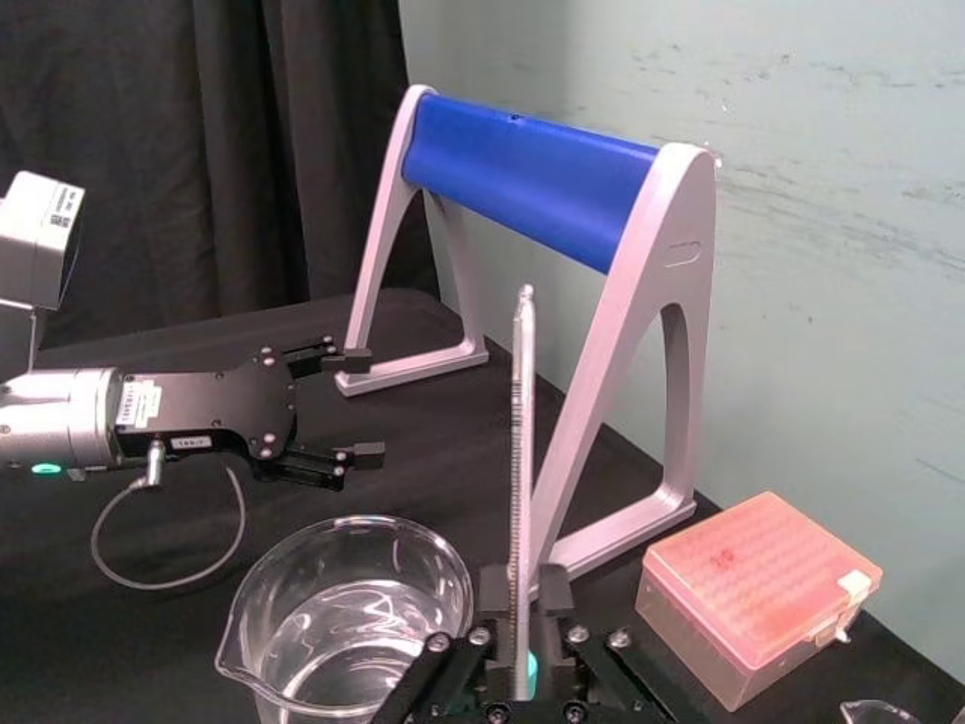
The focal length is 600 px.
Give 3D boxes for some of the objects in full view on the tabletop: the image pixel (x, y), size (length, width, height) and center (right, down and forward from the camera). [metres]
- orange pipette tip box: [745, 595]; [0.111, 0.083, 0.055]; [0.164, 0.143, 0.354] m

